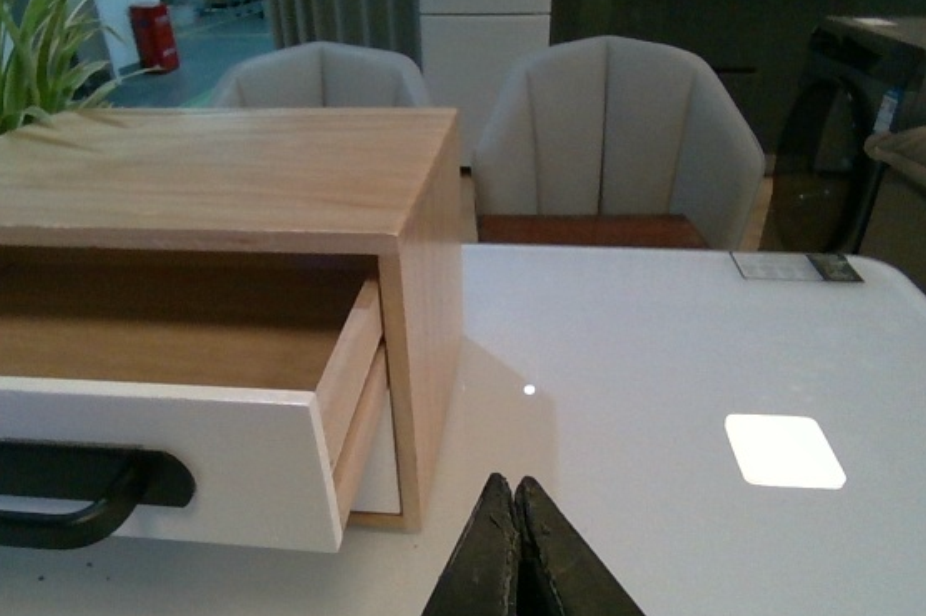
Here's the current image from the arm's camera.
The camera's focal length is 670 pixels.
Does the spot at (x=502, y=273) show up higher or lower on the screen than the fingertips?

Higher.

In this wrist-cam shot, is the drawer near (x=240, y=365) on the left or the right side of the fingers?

left

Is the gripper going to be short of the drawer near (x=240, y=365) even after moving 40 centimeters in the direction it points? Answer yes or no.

No.

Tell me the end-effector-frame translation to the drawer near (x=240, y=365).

Left 13.3 centimeters, then down 13.0 centimeters, then forward 25.0 centimeters.

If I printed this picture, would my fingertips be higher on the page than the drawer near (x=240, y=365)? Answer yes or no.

No.

